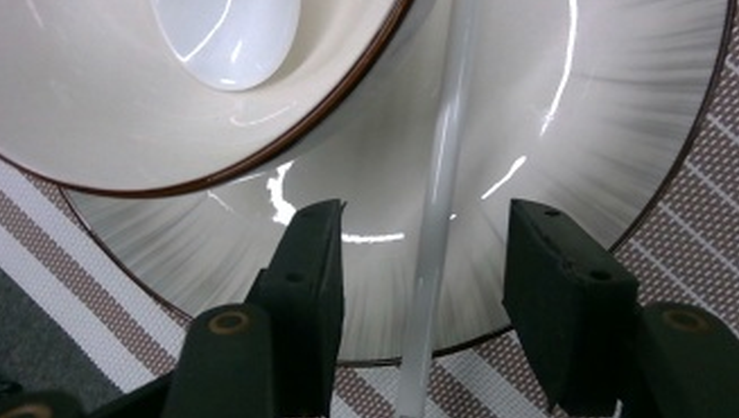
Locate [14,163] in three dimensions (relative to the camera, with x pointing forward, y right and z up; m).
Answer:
(0.094, -0.066, 0.008)

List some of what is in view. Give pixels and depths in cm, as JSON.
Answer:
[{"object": "plate", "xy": [613, 107], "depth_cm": 12.3}, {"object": "white spoon", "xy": [218, 5], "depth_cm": 12.8}, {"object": "bowl", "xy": [48, 84], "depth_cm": 11.3}]

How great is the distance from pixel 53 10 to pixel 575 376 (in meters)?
0.140

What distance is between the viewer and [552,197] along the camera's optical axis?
13.0cm

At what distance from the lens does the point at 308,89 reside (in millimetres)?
131

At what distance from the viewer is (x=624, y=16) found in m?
0.122

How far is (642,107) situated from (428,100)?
0.185ft

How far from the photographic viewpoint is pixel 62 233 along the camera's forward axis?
18.8cm

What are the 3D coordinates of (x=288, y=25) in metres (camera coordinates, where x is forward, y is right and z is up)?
(0.125, -0.020, 0.046)

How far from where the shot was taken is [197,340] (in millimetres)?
66

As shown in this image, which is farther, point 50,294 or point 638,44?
point 50,294

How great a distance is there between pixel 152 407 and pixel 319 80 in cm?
8.9

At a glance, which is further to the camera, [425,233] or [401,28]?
[425,233]

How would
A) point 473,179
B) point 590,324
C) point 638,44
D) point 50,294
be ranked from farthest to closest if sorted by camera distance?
1. point 50,294
2. point 473,179
3. point 638,44
4. point 590,324

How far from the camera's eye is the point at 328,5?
0.434 ft

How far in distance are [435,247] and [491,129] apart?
0.037m

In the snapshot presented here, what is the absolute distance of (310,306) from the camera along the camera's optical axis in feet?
0.238

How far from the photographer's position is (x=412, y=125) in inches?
5.71
